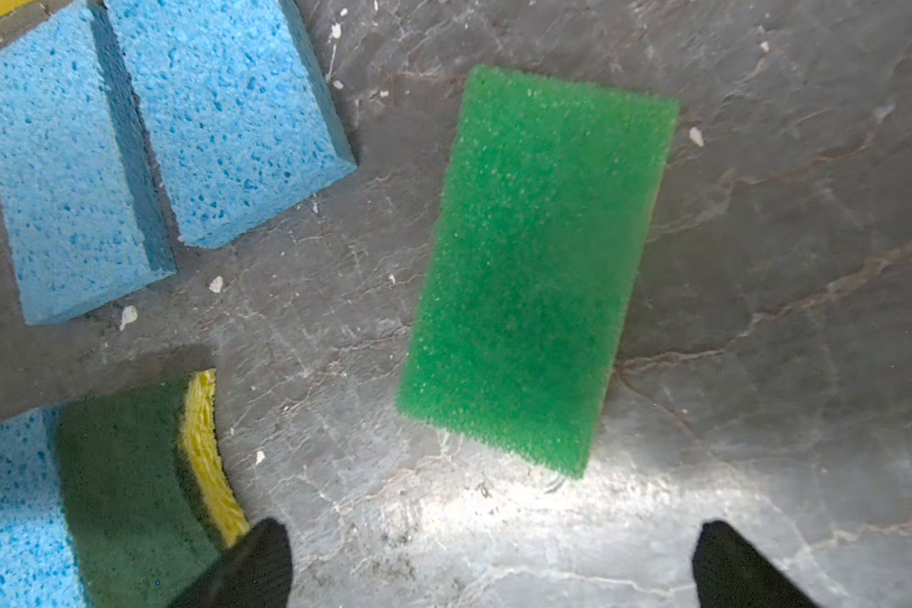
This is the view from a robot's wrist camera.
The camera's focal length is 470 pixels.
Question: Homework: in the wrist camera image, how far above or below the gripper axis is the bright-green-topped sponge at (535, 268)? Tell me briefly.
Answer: Should be 2.2 centimeters up.

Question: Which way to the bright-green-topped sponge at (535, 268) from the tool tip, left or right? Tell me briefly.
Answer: The answer is right.

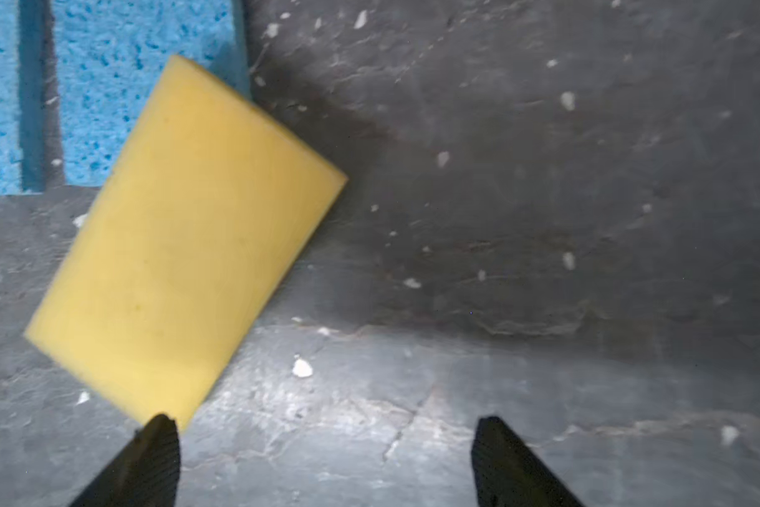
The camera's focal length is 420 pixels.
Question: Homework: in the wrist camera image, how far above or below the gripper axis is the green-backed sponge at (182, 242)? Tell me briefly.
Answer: Should be 0.8 centimeters up.

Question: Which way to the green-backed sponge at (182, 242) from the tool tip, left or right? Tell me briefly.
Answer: The answer is left.

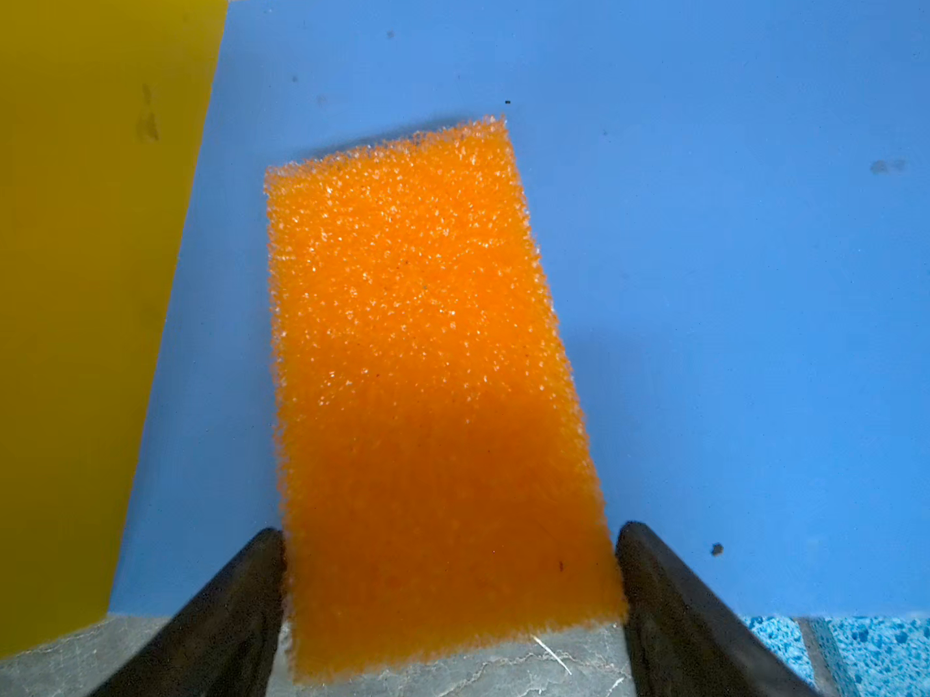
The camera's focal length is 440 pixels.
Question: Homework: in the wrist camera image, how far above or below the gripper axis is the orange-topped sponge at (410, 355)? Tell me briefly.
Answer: Should be 3.3 centimeters up.

